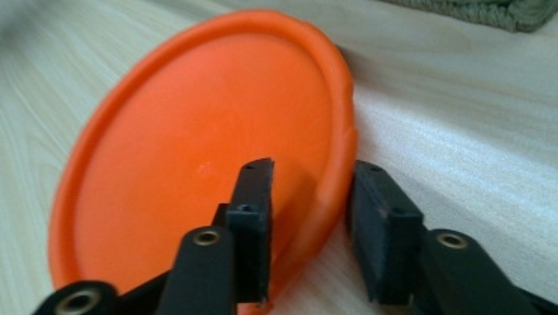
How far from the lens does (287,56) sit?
0.455 ft

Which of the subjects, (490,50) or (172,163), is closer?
(490,50)

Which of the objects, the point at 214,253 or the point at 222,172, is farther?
the point at 222,172

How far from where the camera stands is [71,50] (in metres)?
0.28

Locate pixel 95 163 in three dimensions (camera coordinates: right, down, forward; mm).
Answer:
(-98, 3, 173)

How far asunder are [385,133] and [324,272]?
56mm

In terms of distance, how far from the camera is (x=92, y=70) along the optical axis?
24.4cm

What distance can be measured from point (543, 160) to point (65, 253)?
0.591ft

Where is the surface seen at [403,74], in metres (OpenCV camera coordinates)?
(0.050, -0.033, 0.131)

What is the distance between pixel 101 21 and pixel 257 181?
26.5 cm

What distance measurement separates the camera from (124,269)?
0.12 metres

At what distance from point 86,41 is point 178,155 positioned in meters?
0.19

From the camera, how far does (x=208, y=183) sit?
0.13 metres

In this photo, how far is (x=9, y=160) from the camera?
239mm

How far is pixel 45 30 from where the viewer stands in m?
0.32

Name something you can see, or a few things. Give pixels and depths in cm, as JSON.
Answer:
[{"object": "disc", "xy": [207, 168], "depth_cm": 13.8}]

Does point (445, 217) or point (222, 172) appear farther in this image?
point (222, 172)

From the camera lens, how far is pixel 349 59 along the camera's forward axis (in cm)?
14.6
